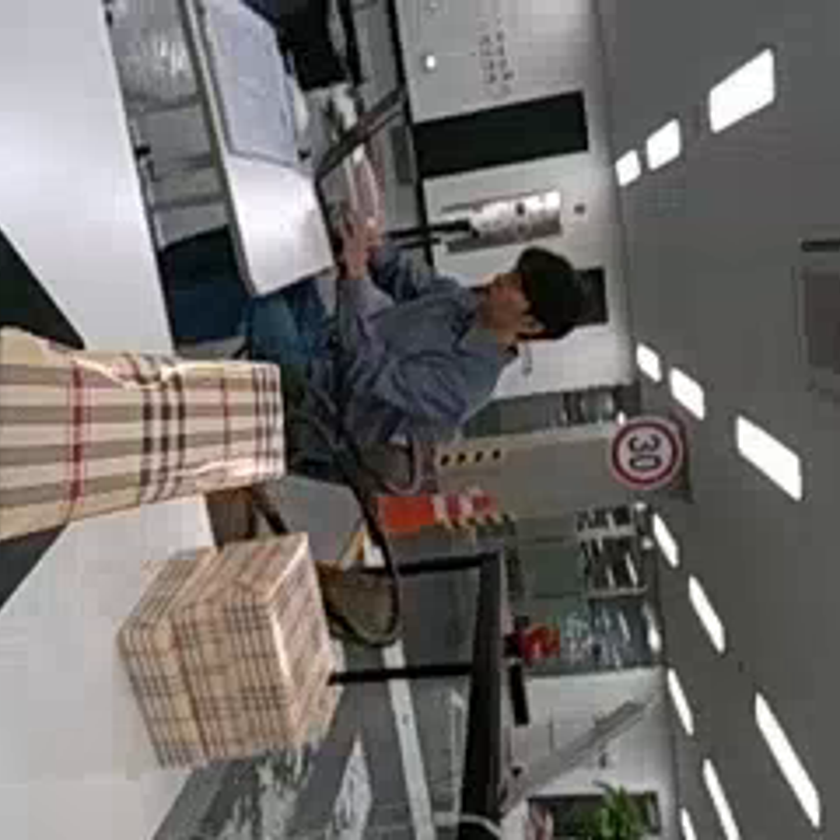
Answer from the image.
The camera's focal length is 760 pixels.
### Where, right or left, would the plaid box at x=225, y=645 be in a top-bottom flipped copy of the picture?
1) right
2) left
2

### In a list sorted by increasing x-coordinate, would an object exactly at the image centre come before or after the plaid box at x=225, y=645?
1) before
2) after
2

